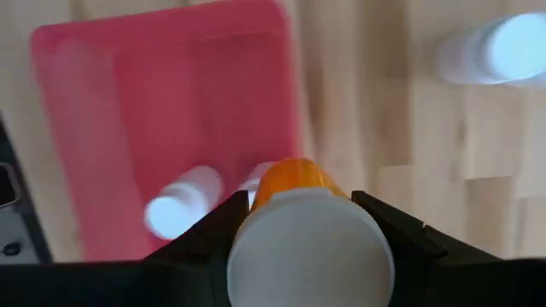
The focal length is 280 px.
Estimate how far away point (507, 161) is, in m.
0.23
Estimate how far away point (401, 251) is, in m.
0.07
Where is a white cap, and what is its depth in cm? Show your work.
Position in the image: (310, 247)
Endpoints: (233, 247), (389, 247)
Apparent span = 389 - 233 = 156 px
True span ≈ 3.9 cm
Depth = focal length · true span / apparent span = 280 · 3.9 / 156 = 7.0 cm
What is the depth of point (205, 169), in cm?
26.4
